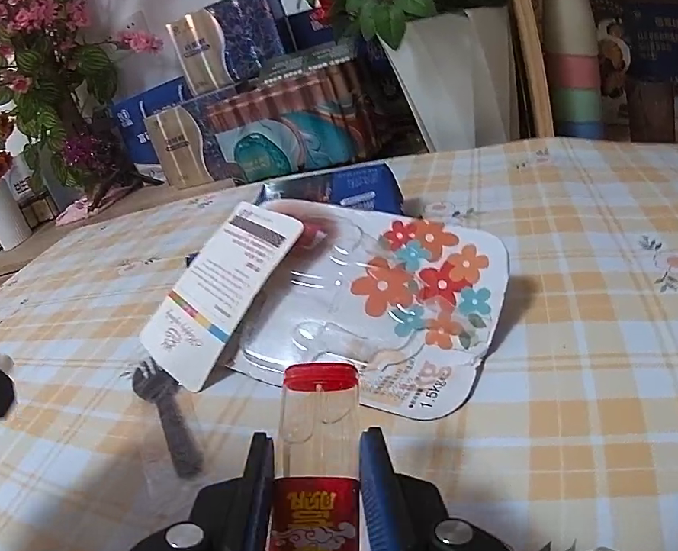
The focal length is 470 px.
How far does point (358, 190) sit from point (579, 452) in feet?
0.887

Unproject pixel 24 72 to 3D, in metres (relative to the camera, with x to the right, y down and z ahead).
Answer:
(-0.698, -0.489, 0.819)

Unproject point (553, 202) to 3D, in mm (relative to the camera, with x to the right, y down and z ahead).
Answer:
(170, -61, 344)

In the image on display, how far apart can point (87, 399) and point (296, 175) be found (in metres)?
0.433

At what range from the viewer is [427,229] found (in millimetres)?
247

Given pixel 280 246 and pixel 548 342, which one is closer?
pixel 548 342

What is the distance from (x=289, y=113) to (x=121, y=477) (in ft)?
1.629

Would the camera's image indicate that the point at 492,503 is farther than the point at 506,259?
No

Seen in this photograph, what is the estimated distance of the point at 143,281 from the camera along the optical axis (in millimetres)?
406

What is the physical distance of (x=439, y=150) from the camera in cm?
58.3

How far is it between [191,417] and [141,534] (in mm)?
70

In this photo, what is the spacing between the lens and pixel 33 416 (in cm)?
25.5

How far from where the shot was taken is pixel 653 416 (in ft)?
0.493

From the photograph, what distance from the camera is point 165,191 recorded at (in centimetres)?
93.0

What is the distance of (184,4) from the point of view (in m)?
0.892

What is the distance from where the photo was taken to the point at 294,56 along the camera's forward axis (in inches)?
28.43

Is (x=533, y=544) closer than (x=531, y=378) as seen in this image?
Yes

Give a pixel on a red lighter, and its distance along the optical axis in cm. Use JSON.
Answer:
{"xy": [313, 543], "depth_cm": 9.6}
